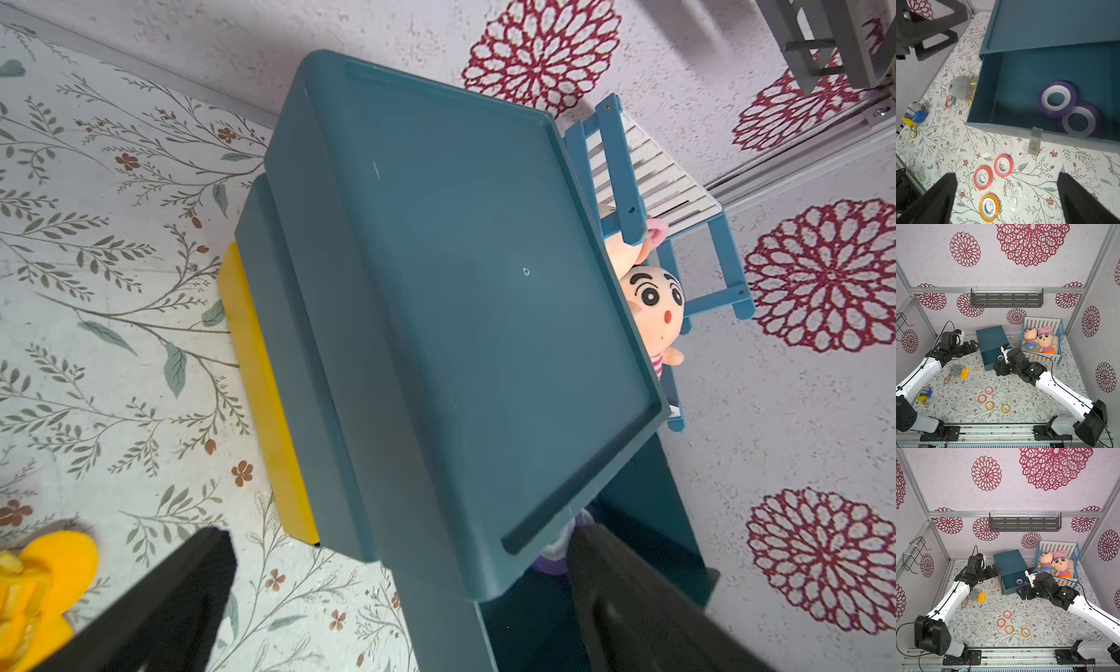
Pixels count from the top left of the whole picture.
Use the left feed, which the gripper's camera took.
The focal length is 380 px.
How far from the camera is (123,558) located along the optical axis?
0.221 m

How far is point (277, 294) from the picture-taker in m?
0.205

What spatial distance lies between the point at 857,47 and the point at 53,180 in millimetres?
614

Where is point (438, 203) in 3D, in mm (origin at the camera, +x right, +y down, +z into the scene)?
(-5, -57, 172)

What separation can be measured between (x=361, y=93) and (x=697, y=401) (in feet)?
2.595

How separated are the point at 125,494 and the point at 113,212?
0.198 m

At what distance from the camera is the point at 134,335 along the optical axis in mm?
256

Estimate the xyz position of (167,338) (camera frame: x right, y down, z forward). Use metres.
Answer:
(-0.217, 0.002, 0.270)

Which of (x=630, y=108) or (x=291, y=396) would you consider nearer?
(x=291, y=396)

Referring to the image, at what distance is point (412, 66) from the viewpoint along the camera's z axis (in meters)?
0.406

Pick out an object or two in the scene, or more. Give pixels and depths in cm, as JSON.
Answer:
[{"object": "cabinet", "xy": [480, 261], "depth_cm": 18.0}]

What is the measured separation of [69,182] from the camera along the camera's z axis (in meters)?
0.252

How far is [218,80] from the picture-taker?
36.5 centimetres

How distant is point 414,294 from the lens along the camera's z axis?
0.147 m

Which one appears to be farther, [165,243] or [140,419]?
[165,243]

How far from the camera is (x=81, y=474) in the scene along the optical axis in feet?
0.716

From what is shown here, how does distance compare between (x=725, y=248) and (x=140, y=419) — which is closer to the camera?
(x=140, y=419)

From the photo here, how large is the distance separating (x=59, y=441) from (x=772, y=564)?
0.910 m
